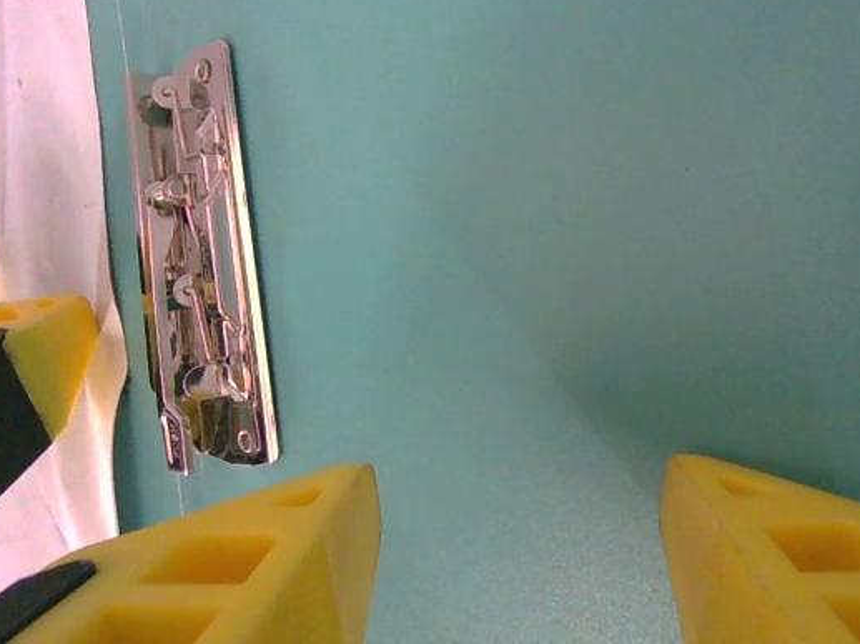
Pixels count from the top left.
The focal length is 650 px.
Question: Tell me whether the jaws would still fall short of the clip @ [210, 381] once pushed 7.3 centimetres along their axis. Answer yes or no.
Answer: no

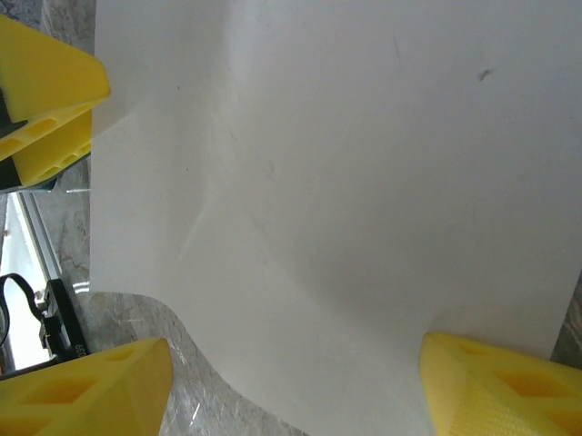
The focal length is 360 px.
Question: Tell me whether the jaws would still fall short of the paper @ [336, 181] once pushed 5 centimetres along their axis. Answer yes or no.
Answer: no

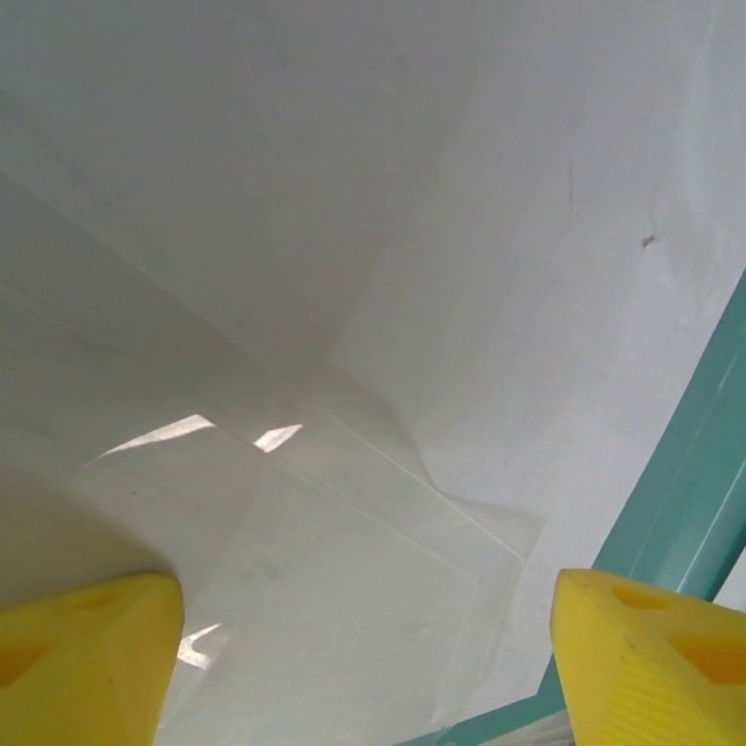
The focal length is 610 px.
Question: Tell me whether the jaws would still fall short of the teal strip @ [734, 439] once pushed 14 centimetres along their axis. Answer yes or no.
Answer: no

